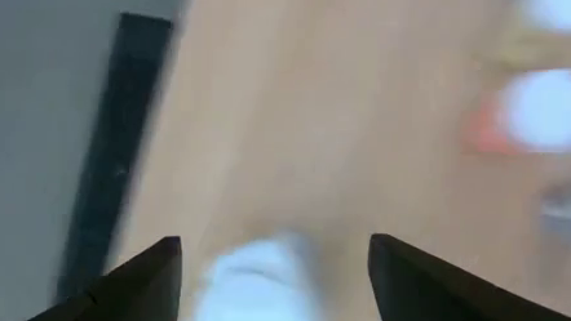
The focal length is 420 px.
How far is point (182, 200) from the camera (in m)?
0.23
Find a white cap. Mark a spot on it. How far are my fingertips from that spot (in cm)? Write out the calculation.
Where the fingertips would meet: pixel (275, 255), depth ≈ 11.0 cm
White cap: pixel (556, 99), depth ≈ 13.3 cm
Ahead = object depth - fingertip depth = 13.3 - 11.0 = 2.3 cm
Right of the fingertips ≈ 9.3 cm
Down from the fingertips ≈ -4.6 cm
Distance = √(ahead² + right² + down²) = √(2.3² + 9.3² + (-4.6)²) = 10.6 cm
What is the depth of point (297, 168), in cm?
21.5
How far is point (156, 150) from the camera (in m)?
0.23
